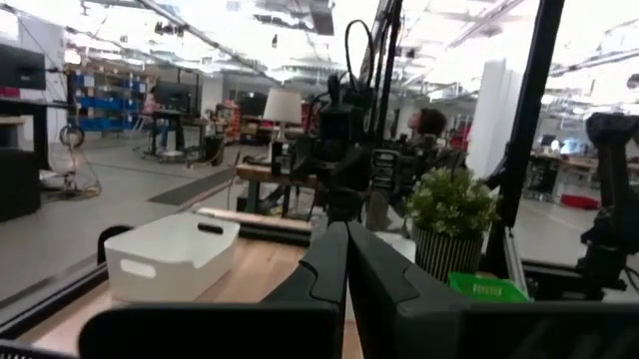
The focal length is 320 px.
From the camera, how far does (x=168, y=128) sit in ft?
17.45

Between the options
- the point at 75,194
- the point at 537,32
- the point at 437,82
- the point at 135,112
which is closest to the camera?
the point at 537,32

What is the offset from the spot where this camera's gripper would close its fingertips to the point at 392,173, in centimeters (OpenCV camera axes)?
(9.1, -3.2, 34.8)

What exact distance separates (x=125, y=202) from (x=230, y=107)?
230.2 centimetres

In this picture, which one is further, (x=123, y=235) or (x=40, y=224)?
(x=40, y=224)

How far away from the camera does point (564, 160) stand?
4.42 meters

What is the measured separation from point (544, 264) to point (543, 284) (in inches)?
2.55

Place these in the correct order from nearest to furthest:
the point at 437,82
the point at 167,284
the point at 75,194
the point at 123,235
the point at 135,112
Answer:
the point at 167,284
the point at 123,235
the point at 75,194
the point at 437,82
the point at 135,112

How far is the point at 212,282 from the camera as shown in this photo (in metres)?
0.54

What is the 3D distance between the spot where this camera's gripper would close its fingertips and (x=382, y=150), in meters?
0.38

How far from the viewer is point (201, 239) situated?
2.044 feet

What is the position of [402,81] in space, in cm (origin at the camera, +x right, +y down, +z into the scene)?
(115.7, -143.8, 459.4)

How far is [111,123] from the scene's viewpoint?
5060 mm

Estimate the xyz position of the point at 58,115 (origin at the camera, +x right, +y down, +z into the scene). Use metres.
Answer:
(-3.081, -0.786, 3.744)

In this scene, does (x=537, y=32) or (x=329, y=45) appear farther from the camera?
(x=329, y=45)

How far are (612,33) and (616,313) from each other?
531.1 cm

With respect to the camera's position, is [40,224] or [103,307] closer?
[103,307]

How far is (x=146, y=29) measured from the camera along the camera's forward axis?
190.70 inches

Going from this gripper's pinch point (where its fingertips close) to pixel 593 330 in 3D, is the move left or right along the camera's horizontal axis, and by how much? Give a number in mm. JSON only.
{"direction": "right", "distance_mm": 20}

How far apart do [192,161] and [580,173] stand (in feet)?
18.93

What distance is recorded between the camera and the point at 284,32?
4.79 metres

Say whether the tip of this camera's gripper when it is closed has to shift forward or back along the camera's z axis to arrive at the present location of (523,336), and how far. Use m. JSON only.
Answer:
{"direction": "back", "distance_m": 0.074}

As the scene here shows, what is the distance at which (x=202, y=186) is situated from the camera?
13.879 feet

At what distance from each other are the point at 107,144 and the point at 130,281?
5.95 meters

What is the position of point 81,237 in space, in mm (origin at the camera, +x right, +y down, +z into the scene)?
(-1866, 433, 2486)

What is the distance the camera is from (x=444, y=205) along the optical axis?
0.57 m

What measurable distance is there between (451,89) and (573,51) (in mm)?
1449
